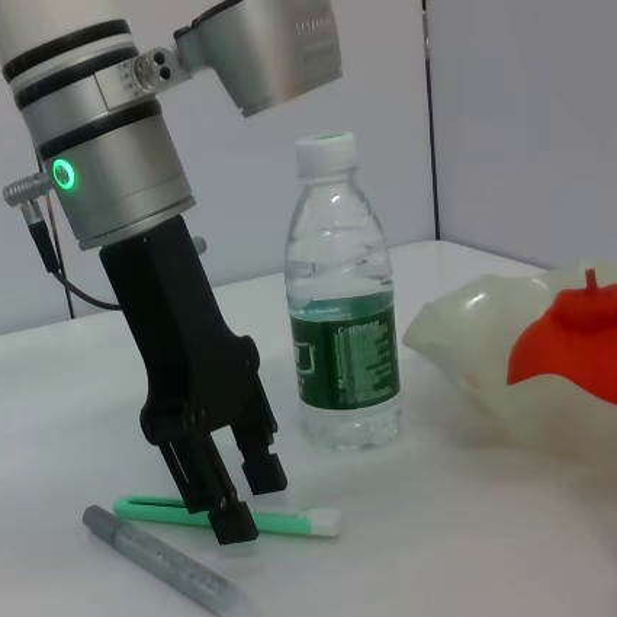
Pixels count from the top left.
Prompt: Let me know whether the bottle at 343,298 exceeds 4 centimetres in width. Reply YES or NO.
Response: YES

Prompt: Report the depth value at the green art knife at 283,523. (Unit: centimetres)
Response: about 43 centimetres

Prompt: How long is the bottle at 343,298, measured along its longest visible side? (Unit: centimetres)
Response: about 18 centimetres

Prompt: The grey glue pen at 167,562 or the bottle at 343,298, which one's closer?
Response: the grey glue pen

